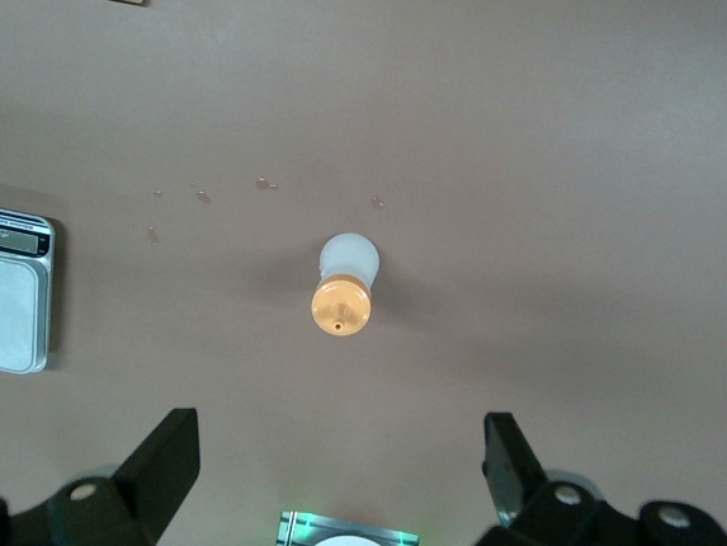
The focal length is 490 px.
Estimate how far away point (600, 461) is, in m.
0.649
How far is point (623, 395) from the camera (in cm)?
62.6
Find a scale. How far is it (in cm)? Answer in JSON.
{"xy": [10, 241], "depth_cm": 57.6}
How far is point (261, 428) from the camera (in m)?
0.649
